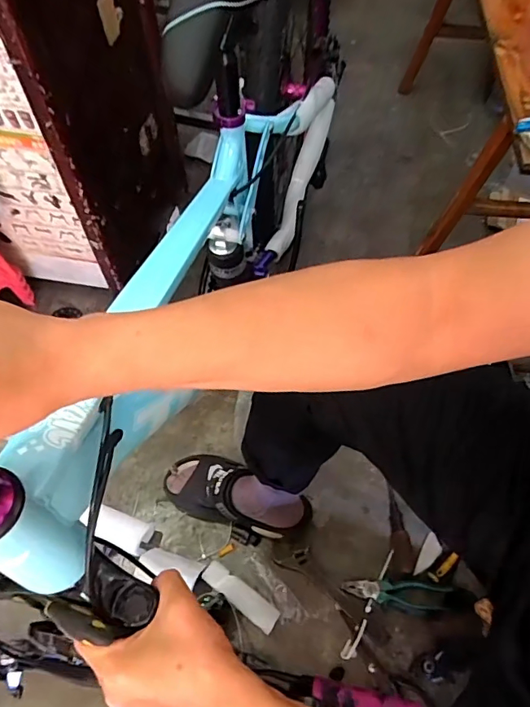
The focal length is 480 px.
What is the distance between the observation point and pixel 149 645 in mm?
346

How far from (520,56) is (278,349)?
3.529 feet

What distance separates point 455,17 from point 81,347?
181.3cm

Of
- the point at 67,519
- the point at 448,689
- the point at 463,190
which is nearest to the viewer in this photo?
the point at 67,519

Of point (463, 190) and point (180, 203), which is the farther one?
point (180, 203)

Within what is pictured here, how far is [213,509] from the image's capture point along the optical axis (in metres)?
0.832

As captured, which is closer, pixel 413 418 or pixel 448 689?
pixel 413 418

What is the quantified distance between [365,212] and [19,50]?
0.926 metres

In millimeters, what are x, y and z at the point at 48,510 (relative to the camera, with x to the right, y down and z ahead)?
(-143, 107, 319)

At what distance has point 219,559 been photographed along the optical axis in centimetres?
82.8

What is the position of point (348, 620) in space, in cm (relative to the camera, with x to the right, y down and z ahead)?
(14.0, 45.1, 76.0)

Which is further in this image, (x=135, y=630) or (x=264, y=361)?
(x=135, y=630)

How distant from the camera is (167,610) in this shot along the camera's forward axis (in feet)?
1.191

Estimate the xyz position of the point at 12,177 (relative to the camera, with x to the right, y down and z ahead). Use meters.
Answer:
(-0.459, -0.312, 0.945)

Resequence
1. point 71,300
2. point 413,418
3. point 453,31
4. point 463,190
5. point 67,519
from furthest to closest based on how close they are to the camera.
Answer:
point 453,31 → point 71,300 → point 463,190 → point 413,418 → point 67,519

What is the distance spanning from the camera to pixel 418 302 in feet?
0.998

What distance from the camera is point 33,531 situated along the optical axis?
30.7 centimetres

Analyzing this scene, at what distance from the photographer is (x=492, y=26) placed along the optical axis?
1.102 meters

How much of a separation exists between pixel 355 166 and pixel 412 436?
3.846ft

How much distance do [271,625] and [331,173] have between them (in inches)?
46.45

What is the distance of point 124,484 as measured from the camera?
92.1 centimetres

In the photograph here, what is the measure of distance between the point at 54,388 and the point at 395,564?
74.9 cm

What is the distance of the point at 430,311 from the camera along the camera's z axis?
303mm
